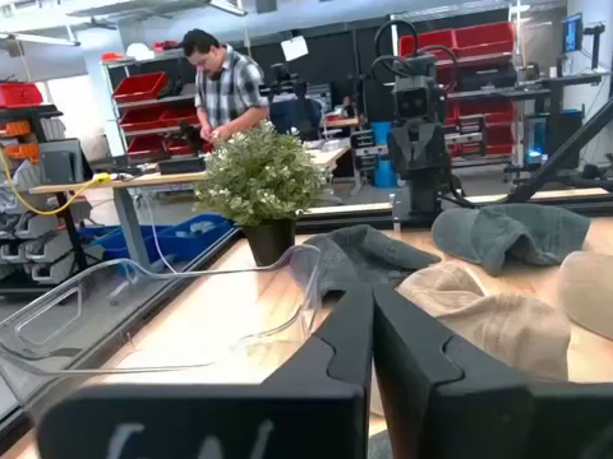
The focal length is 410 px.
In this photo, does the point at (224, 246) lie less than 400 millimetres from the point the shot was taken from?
No

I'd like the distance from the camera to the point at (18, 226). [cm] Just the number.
305.0

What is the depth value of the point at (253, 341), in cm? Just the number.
47.7

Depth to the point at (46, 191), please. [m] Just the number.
2.822

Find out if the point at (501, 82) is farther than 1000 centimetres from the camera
No

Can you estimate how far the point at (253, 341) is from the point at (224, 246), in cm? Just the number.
33.7

